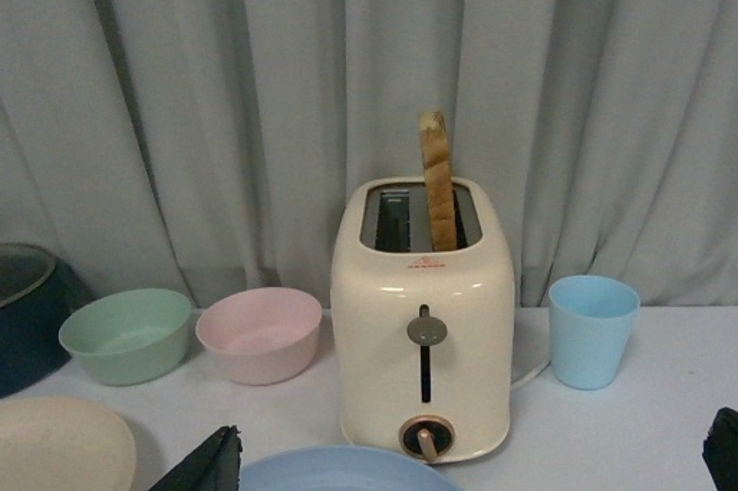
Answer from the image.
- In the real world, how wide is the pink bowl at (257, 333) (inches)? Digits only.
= 4.4
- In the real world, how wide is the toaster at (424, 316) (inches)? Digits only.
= 4.8
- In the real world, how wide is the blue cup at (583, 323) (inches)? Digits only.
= 2.5
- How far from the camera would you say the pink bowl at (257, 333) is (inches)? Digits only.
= 22.9
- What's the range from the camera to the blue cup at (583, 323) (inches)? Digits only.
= 18.3
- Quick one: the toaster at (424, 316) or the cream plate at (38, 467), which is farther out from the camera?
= cream plate
